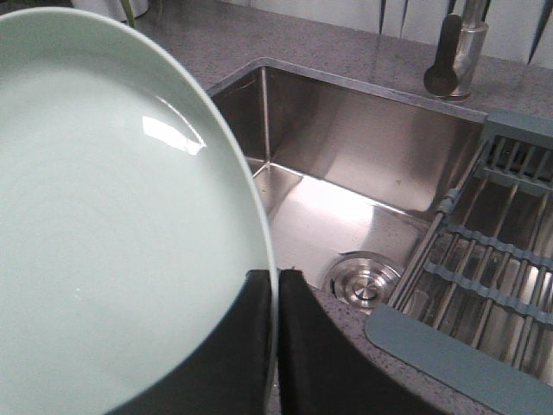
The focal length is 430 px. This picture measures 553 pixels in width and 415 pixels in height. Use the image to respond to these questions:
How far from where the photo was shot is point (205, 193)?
0.146 m

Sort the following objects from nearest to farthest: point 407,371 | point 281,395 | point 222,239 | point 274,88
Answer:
point 281,395
point 222,239
point 407,371
point 274,88

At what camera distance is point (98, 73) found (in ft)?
0.511

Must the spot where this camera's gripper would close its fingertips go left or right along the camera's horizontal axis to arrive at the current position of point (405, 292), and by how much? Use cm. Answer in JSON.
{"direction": "right", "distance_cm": 10.8}

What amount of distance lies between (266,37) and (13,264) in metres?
0.683

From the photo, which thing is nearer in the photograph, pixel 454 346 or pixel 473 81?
pixel 454 346

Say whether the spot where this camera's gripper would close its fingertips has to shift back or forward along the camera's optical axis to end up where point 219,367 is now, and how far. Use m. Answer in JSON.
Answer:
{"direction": "back", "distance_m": 0.050}

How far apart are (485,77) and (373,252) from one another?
30.4 centimetres

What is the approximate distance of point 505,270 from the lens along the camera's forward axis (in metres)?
0.473

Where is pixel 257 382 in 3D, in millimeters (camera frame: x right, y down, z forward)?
(-3, 29, 66)

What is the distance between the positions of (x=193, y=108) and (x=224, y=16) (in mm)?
782

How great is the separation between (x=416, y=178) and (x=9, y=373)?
0.596 m

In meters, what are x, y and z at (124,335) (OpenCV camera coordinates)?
(-0.052, 0.049, 0.149)

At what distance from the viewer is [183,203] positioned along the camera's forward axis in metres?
0.148

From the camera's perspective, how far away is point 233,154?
0.133 m

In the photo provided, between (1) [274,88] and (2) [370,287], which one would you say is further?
(1) [274,88]

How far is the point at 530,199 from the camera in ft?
1.807

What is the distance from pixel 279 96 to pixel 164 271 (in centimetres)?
60.8

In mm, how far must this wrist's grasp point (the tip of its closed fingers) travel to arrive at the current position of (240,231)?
30

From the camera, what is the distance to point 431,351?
0.987 feet

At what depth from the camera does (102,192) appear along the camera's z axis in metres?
0.156

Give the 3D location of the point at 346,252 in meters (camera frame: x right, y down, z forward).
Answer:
(0.110, 0.090, 0.660)

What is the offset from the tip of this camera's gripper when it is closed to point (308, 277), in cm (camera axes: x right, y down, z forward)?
(4.8, 9.4, 51.2)

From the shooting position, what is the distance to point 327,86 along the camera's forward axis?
66.0 cm

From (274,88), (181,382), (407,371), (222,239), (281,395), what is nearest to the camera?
(181,382)

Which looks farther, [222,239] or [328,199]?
[328,199]

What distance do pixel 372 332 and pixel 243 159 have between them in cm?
22.9
